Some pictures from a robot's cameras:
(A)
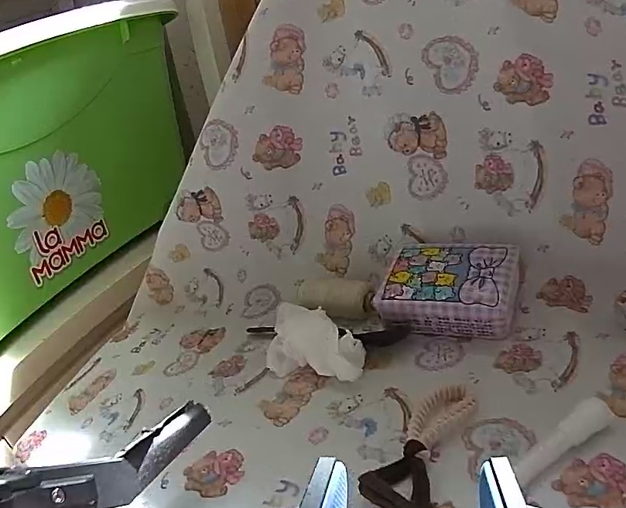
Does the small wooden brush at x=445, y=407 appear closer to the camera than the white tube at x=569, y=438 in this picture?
No.
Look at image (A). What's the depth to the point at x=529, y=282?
Roughly 26.0 cm.
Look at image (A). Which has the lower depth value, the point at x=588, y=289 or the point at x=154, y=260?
The point at x=588, y=289.
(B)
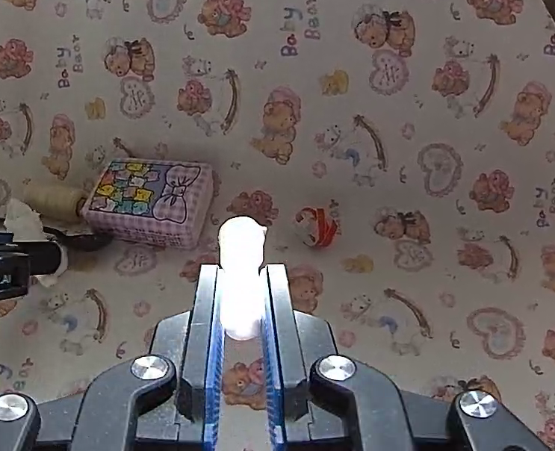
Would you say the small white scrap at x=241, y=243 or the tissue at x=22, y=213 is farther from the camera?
The tissue.
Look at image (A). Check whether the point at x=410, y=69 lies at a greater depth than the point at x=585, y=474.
Yes.
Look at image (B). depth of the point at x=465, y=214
Roughly 29.7 cm.
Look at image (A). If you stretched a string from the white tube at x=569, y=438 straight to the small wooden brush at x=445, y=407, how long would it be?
Roughly 6.0 cm.
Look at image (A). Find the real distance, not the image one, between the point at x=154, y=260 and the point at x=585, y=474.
Roughly 34.3 cm.
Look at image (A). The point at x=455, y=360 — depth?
Roughly 23.0 cm.
